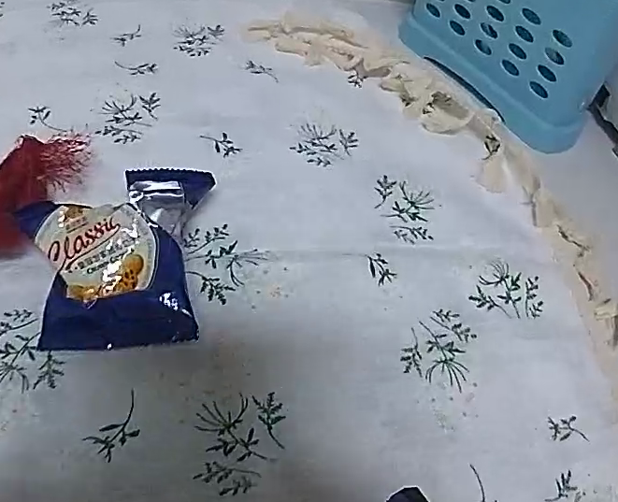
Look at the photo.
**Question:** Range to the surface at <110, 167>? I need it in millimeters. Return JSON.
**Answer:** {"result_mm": 292}

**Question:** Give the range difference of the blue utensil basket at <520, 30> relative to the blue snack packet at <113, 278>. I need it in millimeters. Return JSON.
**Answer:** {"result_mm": 130}

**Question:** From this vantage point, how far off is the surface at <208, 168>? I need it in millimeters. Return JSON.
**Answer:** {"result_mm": 304}

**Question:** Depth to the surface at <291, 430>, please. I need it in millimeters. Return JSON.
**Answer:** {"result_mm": 225}

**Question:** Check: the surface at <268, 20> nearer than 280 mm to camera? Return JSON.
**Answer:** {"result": false}

